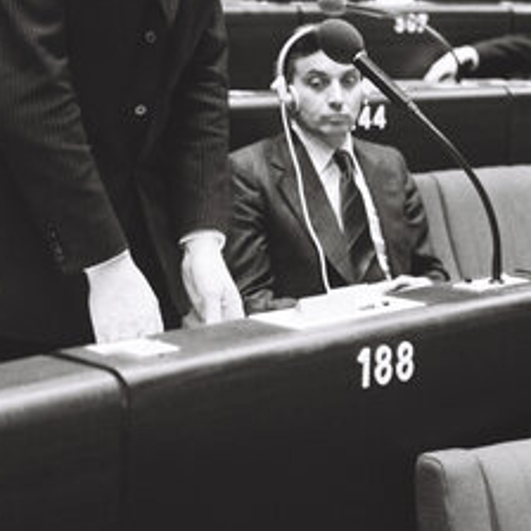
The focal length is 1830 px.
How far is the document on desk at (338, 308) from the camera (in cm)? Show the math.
Opposite edges: (248, 319), (429, 285)
True span across the view ≈ 22.7 cm
Span in pixels = sqrt((429 - 248)^2 + (319 - 285)^2) = 184 px
Depth = focal length * true span / span in pixels = 1830 * 22.7 / 184 = 225.8 cm
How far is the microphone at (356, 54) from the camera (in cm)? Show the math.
Opposite edges: (322, 8), (502, 257)
True span across the view ≈ 43.2 cm
Span in pixels = sqrt((502 - 322)^2 + (257 - 8)^2) = 307 px
Depth = focal length * true span / span in pixels = 1830 * 43.2 / 307 = 257.5 cm
